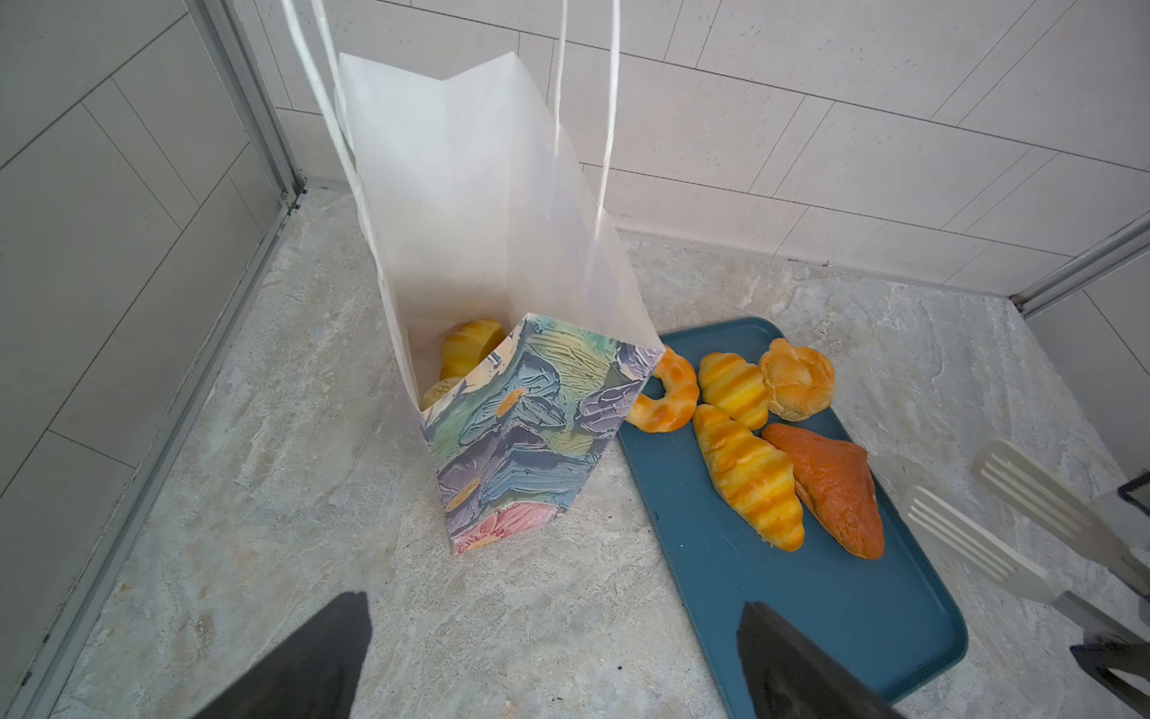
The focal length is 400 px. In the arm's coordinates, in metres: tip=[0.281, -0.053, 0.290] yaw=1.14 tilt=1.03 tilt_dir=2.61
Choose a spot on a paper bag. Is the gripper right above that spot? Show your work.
Paper bag: at (523, 436)
Where the gripper would land: (493, 641)
Offset right in the picture ≈ 0.001 m
Offset up in the picture ≈ 0.086 m
Picture right, in the arm's axes = (cos(yaw), sin(yaw)) = (cos(1.14), sin(1.14)) = (0.418, 0.909)
Picture up, in the arm's axes = (-sin(yaw), cos(yaw)) = (-0.909, 0.418)
Move = offset right × picture right + offset up × picture up = 0.001 × (0.418, 0.909) + 0.086 × (-0.909, 0.418) = (-0.078, 0.037) m
Target = tip + move = (0.281, -0.053) + (-0.078, 0.037) = (0.203, -0.016) m
Length of the move = √((-0.078)² + 0.037²) = 0.086 m
Lined up (within 0.02 m)? 0.086 ≥ 0.02, so no
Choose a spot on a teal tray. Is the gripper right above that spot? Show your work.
Teal tray: at (809, 610)
Where the gripper would land: (493, 641)
Offset right in the picture ≈ 0.295 m
Offset up in the picture ≈ 0.019 m
Picture right, in the arm's axes = (cos(yaw), sin(yaw)) = (cos(1.14), sin(1.14)) = (0.418, 0.909)
Picture up, in the arm's axes = (-sin(yaw), cos(yaw)) = (-0.909, 0.418)
Move = offset right × picture right + offset up × picture up = 0.295 × (0.418, 0.909) + 0.019 × (-0.909, 0.418) = (0.106, 0.276) m
Target = tip + move = (0.281, -0.053) + (0.106, 0.276) = (0.387, 0.223) m
Length of the move = √(0.106² + 0.276²) = 0.296 m
Lined up (within 0.02 m)? 0.296 ≥ 0.02, so no
